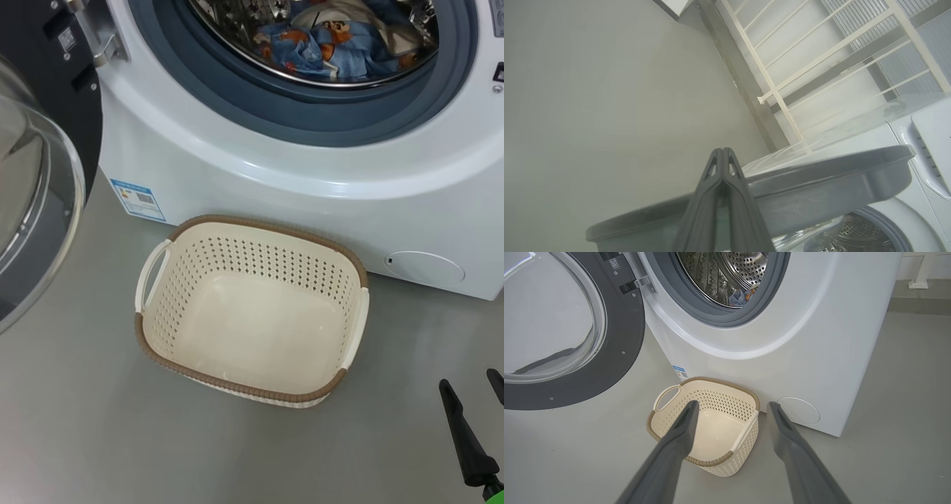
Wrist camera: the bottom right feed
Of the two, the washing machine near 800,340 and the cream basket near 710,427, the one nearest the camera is the washing machine.
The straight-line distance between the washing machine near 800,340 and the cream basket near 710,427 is 15.1 inches.
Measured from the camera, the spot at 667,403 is 19.4 inches away.
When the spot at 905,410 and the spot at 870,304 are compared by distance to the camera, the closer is the spot at 870,304.
